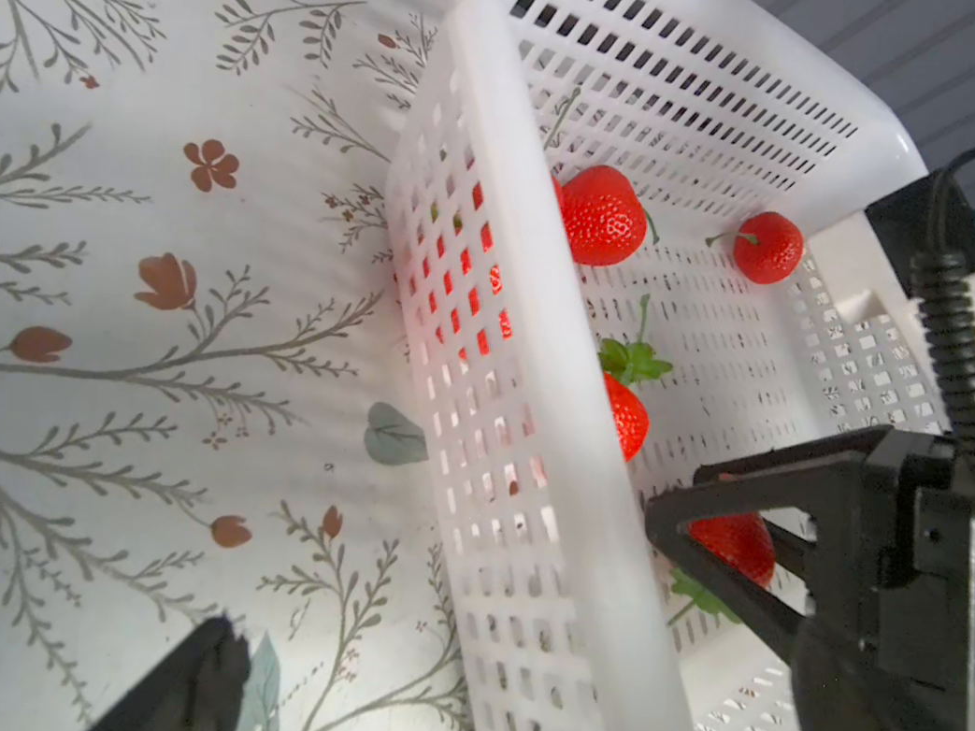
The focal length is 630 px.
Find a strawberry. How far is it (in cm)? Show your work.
Pixel: (767, 242)
Edges: (743, 223), (792, 271)
Span in pixels = √((792 − 743)² + (271 − 223)²) = 69 px
Actual span ≈ 3.7 cm
Distance = focal length × actual span ÷ span in pixels = 630 × 3.7 ÷ 69 = 33.8 cm
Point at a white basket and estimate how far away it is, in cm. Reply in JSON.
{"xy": [729, 118], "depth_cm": 28.0}
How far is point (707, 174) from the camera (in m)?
0.315
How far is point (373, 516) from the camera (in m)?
0.188
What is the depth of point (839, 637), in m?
0.086
